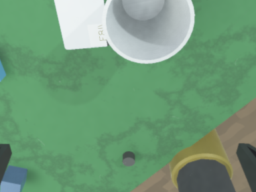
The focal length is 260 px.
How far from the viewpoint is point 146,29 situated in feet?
0.864

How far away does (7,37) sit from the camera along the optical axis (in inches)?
11.68

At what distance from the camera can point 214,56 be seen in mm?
310

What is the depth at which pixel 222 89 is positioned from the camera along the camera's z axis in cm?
33.6

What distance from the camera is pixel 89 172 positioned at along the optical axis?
1.392 ft

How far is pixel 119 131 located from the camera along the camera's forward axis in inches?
14.82

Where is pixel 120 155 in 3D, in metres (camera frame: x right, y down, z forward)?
(-0.012, 0.090, 0.403)

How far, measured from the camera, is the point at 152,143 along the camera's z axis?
38.9 centimetres

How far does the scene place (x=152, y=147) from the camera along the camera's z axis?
393 mm

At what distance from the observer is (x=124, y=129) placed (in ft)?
1.228
